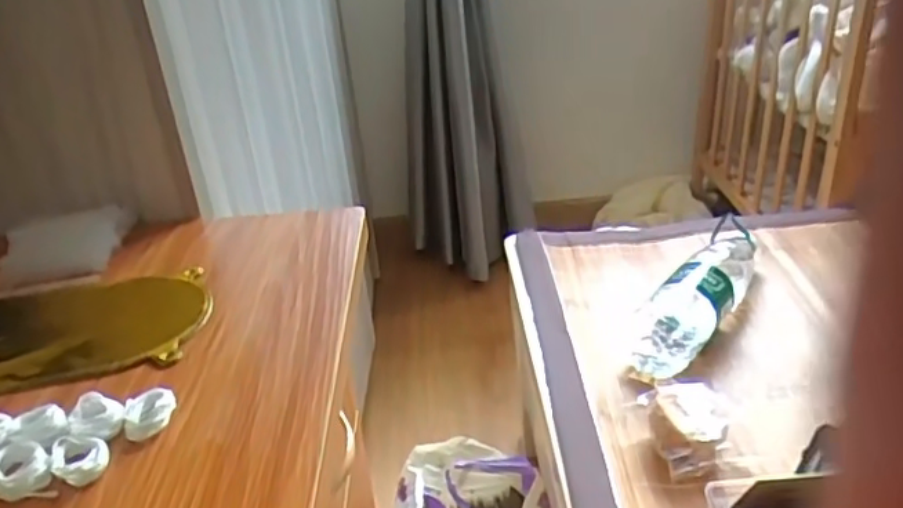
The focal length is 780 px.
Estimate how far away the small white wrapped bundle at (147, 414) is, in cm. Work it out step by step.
Edge pixels: (150, 389), (150, 438)
Real size ≈ 2.7 cm
Size in the image = 438 - 389 = 49 px
Depth = focal length · real size / size in the image = 780 · 2.7 / 49 = 43.0 cm
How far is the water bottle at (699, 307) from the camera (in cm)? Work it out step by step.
Edge pixels: (750, 238), (634, 375)
Real size ≈ 24.7 cm
Size in the image = √((750 - 634)² + (375 - 238)²) = 180 px
Depth = focal length · real size / size in the image = 780 · 24.7 / 180 = 107.0 cm
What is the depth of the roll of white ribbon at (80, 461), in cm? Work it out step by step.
Edge pixels: (50, 460), (109, 460)
Real size ≈ 3.0 cm
Size in the image = 109 - 50 = 59 px
Depth = focal length · real size / size in the image = 780 · 3.0 / 59 = 39.7 cm
